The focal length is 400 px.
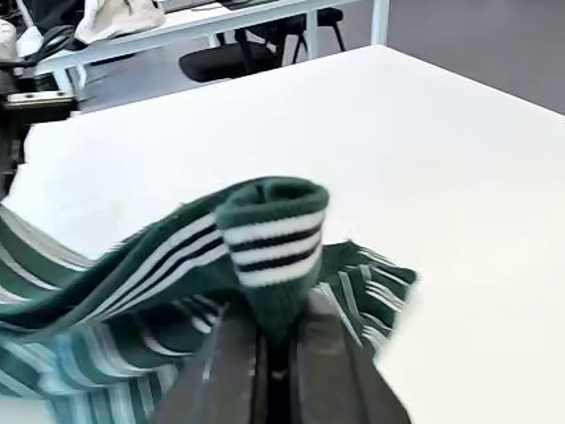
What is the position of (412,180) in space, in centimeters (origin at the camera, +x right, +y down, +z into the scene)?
(12.8, -3.1, 39.4)

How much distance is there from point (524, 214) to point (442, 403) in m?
0.193

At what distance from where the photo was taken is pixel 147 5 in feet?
3.678

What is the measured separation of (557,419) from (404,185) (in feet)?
0.785

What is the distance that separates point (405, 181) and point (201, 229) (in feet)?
1.106

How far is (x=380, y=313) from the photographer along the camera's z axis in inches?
10.11

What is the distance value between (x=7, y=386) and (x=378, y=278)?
25.0 cm

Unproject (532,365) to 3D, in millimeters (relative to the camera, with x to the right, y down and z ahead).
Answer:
(142, 87, 216)

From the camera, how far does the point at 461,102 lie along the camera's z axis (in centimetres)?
51.4

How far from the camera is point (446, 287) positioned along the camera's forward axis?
271 mm

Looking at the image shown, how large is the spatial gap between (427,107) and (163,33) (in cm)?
85.3

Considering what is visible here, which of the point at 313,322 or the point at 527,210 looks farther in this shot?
the point at 527,210

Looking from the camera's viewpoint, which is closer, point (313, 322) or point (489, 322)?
point (313, 322)

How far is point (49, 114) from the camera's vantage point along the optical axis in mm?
332

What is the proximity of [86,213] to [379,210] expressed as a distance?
0.311m

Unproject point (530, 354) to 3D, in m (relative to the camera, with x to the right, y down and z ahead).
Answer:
(0.143, 0.083, 0.222)

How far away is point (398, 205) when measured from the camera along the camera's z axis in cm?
36.4

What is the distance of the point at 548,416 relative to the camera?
192 millimetres

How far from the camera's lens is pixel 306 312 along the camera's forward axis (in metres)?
0.074

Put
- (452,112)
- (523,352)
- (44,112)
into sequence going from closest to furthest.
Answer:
(523,352)
(44,112)
(452,112)

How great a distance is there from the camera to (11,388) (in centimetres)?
24.4

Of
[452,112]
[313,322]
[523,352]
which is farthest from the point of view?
[452,112]
